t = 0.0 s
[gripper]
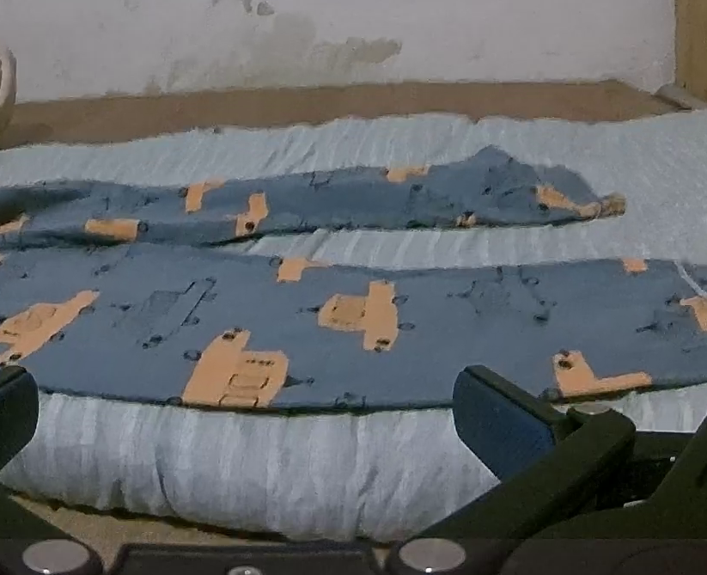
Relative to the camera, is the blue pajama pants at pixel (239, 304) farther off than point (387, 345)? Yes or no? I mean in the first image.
Yes.
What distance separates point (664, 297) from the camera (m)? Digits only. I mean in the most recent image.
0.307
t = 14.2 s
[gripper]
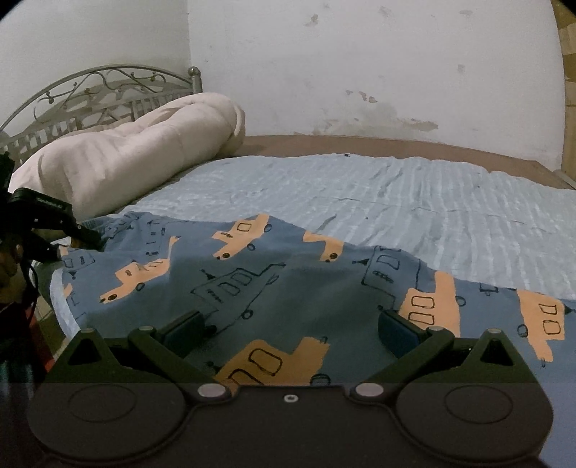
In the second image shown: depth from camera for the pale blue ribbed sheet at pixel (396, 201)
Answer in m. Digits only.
0.352
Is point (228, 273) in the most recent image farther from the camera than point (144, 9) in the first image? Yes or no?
No.
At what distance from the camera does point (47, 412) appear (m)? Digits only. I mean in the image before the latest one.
0.248
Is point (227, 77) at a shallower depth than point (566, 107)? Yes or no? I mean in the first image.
No.
